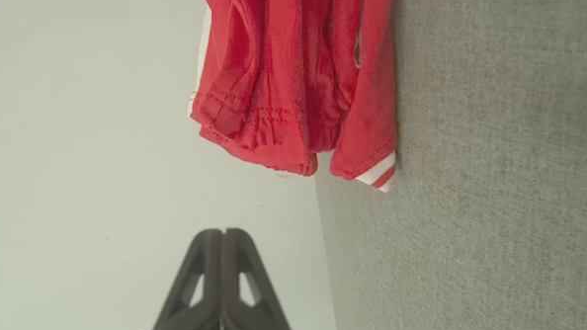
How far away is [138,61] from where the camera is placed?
490 mm

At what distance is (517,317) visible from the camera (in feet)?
0.523

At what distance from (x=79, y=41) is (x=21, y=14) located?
5.7 cm

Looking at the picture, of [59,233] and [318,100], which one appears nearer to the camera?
[318,100]

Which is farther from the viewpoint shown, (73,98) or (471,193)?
(73,98)

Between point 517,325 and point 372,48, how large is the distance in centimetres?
10.6

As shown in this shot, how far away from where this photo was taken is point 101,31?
0.469m

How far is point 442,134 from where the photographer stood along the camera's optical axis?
0.601ft

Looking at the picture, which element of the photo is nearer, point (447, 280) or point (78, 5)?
point (447, 280)

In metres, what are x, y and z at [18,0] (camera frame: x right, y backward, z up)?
(-0.257, -0.438, 0.155)

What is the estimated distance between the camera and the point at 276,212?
605 mm

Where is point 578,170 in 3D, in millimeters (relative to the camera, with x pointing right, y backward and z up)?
(71, -130, -2)

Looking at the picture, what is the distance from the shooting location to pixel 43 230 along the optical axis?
531mm

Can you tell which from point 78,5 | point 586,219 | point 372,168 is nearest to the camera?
point 586,219

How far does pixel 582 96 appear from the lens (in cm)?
12.6

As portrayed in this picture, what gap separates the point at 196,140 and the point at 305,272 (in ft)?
0.790

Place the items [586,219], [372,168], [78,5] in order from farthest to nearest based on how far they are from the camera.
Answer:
[78,5], [372,168], [586,219]

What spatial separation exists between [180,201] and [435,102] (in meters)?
0.427

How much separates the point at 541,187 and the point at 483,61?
4.1cm

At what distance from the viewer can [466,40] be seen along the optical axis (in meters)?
0.161

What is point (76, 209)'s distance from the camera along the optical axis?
1.746 ft

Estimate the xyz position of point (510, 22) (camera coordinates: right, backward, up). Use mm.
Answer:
(60, -144, 39)

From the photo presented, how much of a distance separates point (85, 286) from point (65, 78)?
258 millimetres
